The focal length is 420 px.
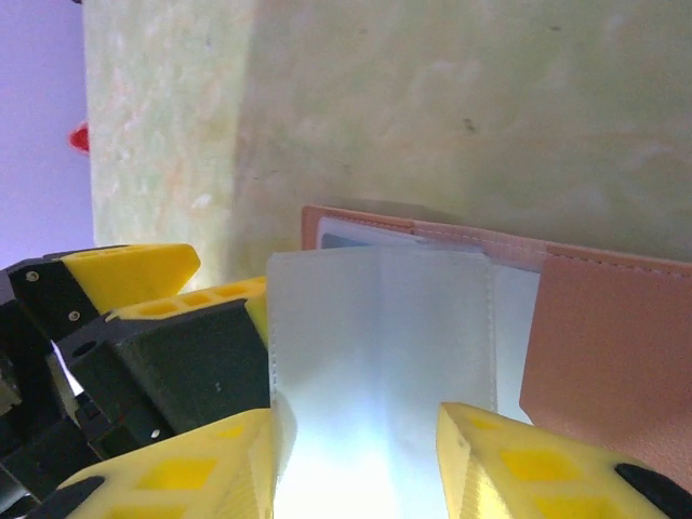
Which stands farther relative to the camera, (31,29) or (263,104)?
(31,29)

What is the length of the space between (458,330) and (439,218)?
0.039 metres

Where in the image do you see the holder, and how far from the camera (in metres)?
(606, 357), 0.094 metres

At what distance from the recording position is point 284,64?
0.603 ft

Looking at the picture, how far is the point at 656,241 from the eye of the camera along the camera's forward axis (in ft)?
0.294

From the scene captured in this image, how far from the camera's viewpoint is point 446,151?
127 mm

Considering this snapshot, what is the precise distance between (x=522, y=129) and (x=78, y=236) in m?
0.586

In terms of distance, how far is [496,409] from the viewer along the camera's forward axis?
0.110 meters

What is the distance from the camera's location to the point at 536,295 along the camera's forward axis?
10.5cm

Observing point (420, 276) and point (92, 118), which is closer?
point (420, 276)

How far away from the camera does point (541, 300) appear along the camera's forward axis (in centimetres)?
10.4

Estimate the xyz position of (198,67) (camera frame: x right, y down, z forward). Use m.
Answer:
(-0.089, -0.114, 0.247)

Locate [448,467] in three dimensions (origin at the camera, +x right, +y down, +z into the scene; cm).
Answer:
(2.0, 4.2, 8.4)

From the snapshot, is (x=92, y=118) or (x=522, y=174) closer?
(x=522, y=174)

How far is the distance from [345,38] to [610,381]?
0.454 ft

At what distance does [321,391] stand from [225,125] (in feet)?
0.566

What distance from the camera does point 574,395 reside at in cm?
10.0

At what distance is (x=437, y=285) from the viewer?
0.106 m
